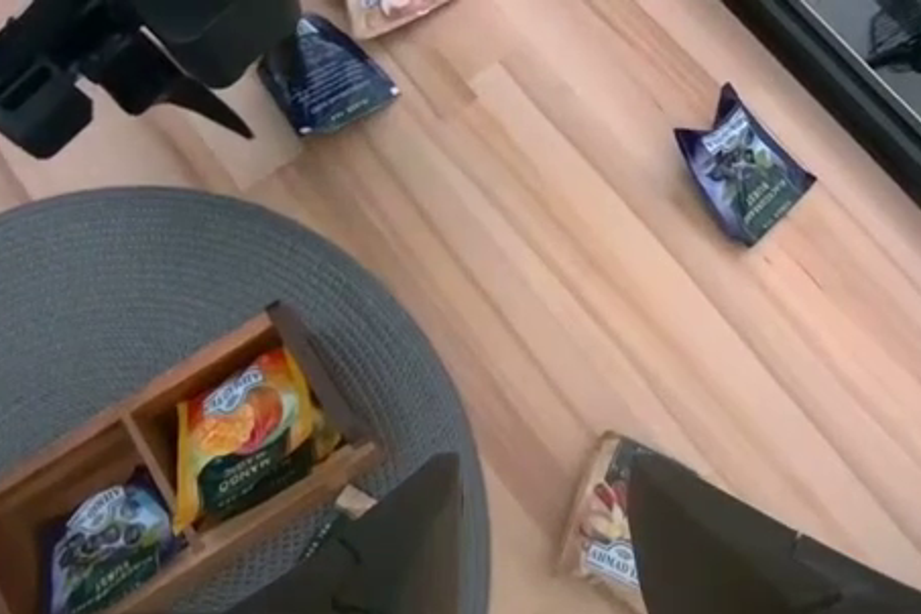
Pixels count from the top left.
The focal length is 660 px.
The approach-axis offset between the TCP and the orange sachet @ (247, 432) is 15cm.
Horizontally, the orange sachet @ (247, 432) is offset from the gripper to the left.
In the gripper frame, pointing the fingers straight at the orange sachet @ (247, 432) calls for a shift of 11cm to the left and 6cm down.
